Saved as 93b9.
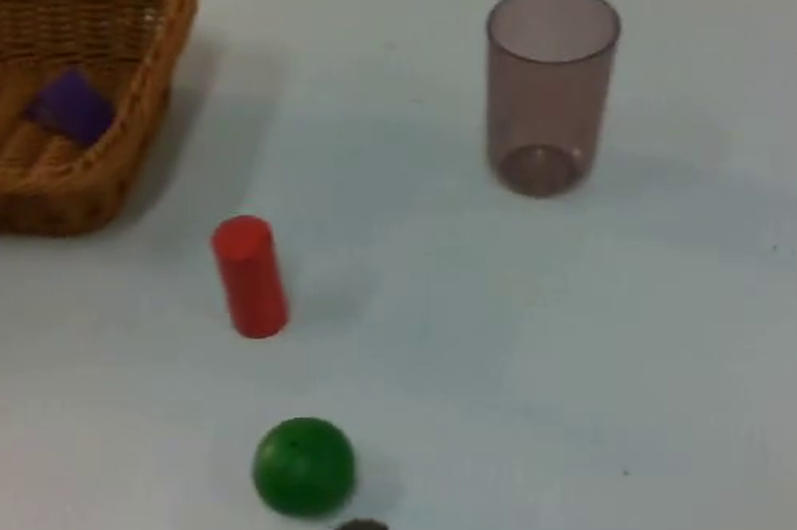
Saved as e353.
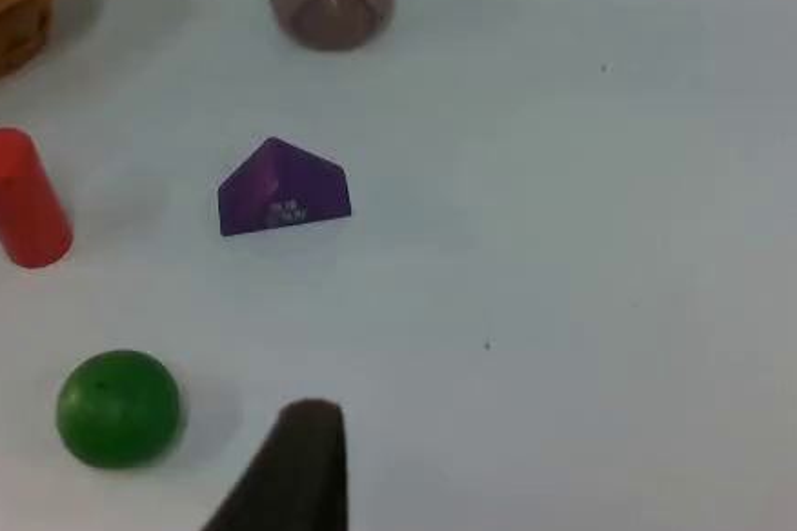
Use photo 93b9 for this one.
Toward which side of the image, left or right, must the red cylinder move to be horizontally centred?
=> Right.
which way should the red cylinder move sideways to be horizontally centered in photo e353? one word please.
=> Right.
